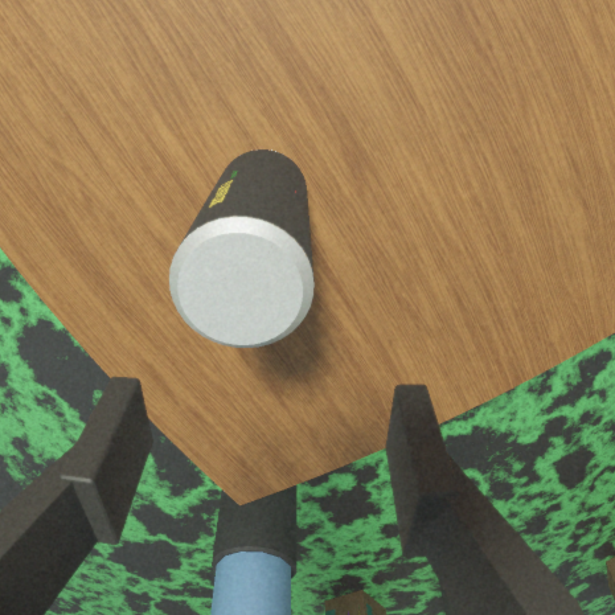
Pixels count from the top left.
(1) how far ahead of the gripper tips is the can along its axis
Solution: Around 54 millimeters to go.
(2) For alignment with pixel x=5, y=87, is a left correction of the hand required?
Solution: Yep
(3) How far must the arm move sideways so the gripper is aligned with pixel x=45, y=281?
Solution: Around 176 millimeters to the left.
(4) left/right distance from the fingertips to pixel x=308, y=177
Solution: 11 millimeters to the right or so.
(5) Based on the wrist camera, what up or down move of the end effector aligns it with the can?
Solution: Should be 25 millimeters up.
